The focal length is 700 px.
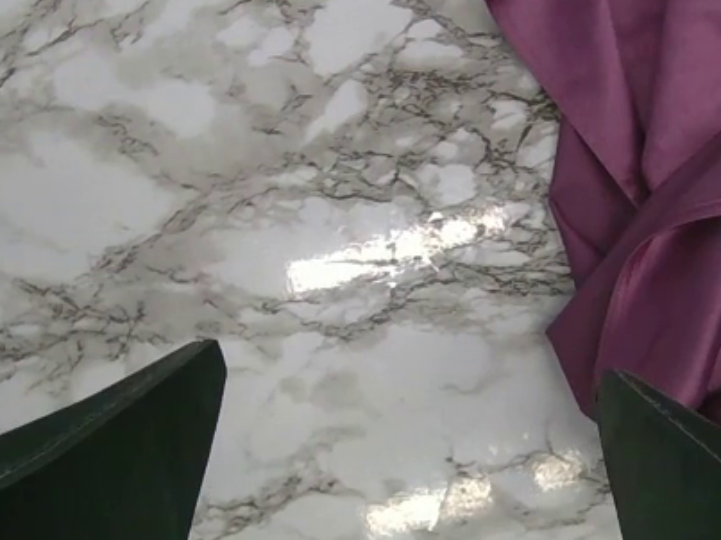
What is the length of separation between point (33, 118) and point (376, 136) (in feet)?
0.637

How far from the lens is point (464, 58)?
36.3cm

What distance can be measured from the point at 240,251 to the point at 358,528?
0.537 ft

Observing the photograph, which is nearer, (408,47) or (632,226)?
(632,226)

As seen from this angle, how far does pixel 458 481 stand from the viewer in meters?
0.366

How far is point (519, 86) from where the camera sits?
0.357 m

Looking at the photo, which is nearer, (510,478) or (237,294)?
(510,478)

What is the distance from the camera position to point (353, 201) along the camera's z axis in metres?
0.375

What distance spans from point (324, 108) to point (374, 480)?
0.201 metres

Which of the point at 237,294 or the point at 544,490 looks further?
the point at 237,294

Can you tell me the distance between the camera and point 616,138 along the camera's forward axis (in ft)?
1.099

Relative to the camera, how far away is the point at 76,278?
40.7cm

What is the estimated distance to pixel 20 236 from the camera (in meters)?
0.413

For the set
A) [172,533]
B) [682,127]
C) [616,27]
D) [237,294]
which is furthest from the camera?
[237,294]

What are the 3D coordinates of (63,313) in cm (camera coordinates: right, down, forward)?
(-16.6, 2.5, 40.8)

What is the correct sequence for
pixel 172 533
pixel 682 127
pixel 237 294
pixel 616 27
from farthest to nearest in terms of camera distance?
pixel 237 294 → pixel 616 27 → pixel 682 127 → pixel 172 533

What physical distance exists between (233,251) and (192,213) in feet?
0.101

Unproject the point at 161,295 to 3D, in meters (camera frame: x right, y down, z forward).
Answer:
(-0.108, 0.015, 0.397)

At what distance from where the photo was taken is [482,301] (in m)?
0.363

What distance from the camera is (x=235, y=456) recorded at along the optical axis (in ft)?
1.281

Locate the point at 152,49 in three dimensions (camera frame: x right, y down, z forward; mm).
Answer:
(-112, -119, 395)

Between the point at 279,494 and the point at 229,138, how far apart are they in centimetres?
19.5

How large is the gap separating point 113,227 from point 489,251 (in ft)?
0.679
